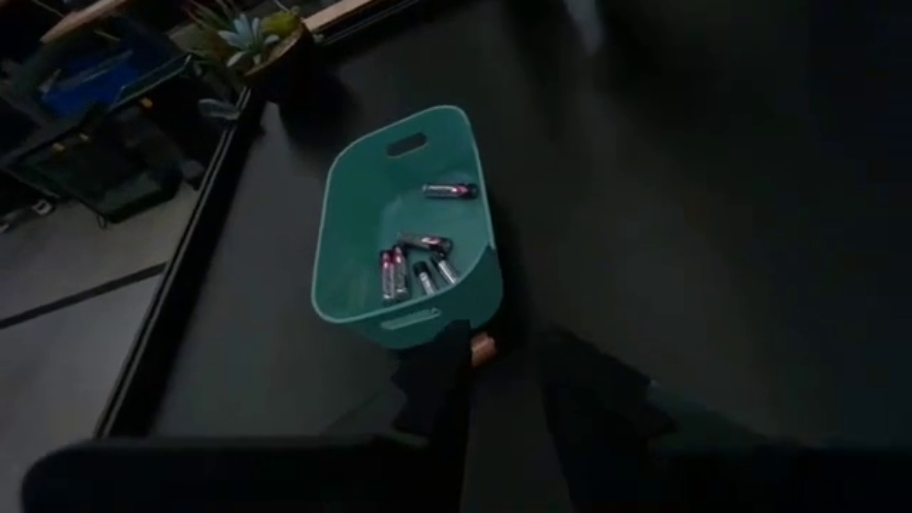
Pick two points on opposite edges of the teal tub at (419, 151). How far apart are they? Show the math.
Physical span ~ 11.7 cm
Edge pixels: (318, 246), (489, 215)
Span in the image = sqrt((489 - 318)**2 + (246 - 215)**2) = 174 px
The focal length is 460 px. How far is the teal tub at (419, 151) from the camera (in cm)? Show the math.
Depth = focal length * physical span / span in the image = 460 * 11.7 / 174 = 30.9 cm
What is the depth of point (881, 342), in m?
0.194
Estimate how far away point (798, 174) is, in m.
0.252
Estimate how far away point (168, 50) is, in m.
2.723
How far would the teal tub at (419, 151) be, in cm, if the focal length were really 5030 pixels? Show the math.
Depth = focal length * physical span / span in the image = 5030 * 11.7 / 174 = 338.2 cm
